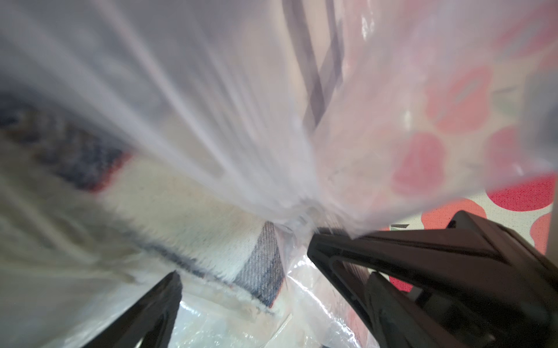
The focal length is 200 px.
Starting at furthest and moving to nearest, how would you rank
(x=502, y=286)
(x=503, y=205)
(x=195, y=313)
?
(x=503, y=205) > (x=195, y=313) > (x=502, y=286)

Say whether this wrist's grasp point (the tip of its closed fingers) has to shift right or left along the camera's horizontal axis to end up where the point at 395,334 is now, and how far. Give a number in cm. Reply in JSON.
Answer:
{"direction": "right", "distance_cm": 4.9}

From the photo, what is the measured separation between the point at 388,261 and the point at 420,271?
0.011 m

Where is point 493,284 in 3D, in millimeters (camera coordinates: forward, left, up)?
(67, -75, -37)

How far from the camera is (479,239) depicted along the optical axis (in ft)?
0.281

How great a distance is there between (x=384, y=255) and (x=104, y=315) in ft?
0.410

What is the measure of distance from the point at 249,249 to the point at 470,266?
0.335 feet

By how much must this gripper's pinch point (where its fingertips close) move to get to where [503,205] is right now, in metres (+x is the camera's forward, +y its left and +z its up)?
(0.374, -0.549, -0.027)

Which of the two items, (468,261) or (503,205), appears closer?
(468,261)

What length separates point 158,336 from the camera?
3.09 inches

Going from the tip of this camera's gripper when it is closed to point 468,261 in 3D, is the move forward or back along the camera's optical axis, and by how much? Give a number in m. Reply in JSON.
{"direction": "back", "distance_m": 0.020}

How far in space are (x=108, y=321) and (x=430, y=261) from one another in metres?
0.141

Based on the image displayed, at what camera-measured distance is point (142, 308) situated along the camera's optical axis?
69 millimetres

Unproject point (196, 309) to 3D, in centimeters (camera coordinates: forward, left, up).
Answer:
(12.5, 5.1, -8.3)

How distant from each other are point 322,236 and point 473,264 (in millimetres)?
61

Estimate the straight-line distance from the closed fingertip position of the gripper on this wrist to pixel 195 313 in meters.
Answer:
0.071

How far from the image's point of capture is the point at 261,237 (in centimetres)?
12.4

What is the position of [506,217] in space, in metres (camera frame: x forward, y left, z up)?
(0.466, -0.552, -0.106)

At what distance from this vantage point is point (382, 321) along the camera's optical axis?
8.4cm

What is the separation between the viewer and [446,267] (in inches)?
2.94

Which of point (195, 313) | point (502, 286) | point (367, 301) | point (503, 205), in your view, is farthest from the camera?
point (503, 205)

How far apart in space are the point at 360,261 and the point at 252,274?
0.066 meters

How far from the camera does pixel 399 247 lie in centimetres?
8.5

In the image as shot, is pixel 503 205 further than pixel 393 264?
Yes

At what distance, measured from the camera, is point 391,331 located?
8.1cm

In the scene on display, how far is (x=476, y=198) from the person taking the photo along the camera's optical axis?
49.4 cm

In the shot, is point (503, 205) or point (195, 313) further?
point (503, 205)
